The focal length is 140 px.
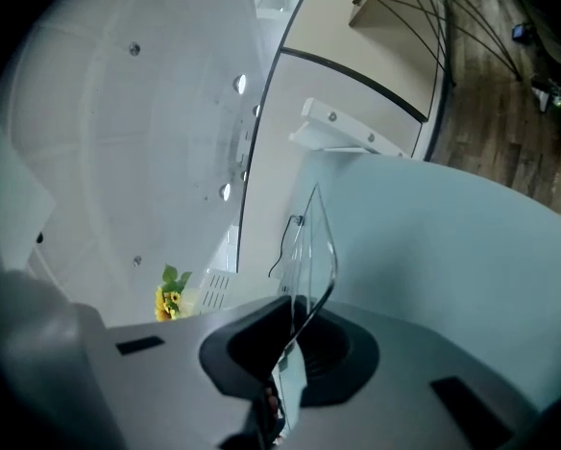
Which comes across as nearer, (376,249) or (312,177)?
(376,249)

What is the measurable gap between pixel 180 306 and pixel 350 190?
0.56 m

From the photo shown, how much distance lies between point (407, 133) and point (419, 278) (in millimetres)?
952

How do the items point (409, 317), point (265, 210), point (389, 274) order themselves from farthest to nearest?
point (265, 210), point (389, 274), point (409, 317)

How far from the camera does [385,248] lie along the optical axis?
0.13 m

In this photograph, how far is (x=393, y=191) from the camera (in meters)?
0.13

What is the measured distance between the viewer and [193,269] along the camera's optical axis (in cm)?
347.8

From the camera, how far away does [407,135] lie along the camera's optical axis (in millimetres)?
559

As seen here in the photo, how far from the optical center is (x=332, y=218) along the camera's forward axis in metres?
0.27

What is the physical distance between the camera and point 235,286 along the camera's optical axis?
424 millimetres

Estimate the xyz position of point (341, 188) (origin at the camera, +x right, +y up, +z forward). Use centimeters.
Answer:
(11.4, 6.8, 25.2)

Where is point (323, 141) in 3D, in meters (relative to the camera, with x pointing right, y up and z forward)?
(0.101, 0.202, 0.310)

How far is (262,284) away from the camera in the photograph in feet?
1.50

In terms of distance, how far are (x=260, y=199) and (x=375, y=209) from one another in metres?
0.64

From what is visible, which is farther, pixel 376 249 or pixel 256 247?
pixel 256 247

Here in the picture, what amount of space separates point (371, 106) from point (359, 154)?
2.122ft

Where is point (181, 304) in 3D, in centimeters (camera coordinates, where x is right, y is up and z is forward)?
(-31.7, -24.8, 38.1)

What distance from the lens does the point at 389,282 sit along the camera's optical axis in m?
0.11

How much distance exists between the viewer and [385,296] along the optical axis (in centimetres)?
11.2

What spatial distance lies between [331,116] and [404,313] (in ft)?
0.76

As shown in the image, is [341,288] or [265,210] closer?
[341,288]

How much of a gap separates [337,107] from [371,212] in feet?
2.19

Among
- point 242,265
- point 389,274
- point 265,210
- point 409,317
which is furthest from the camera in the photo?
point 242,265
